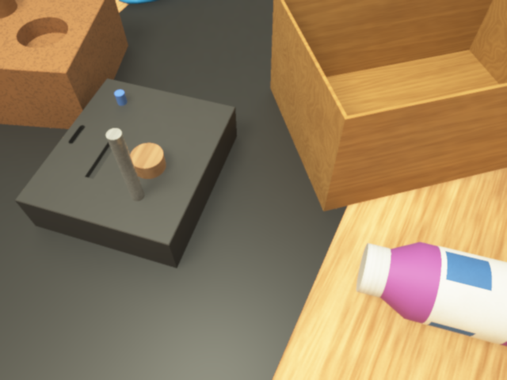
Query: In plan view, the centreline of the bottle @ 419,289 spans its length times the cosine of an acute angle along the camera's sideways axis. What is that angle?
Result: ~16°
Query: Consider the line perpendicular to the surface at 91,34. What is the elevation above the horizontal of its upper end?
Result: ~1°
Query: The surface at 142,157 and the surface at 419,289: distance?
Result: ~184 mm
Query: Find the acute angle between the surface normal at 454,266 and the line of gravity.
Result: ~6°
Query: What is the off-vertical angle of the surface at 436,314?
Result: ~22°
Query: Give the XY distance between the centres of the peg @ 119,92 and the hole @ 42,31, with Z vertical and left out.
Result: ~79 mm
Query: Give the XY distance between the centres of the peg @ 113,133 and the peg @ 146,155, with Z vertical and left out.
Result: ~25 mm
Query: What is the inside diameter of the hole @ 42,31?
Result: ~38 mm
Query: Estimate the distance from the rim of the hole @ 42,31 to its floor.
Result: ~14 mm
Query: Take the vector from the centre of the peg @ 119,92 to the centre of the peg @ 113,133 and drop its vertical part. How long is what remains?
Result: ~89 mm
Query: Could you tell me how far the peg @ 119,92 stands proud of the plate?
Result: ~9 mm
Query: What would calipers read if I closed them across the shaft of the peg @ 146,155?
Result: ~21 mm
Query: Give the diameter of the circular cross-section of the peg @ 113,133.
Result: ~8 mm
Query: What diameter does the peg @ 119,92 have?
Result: ~7 mm
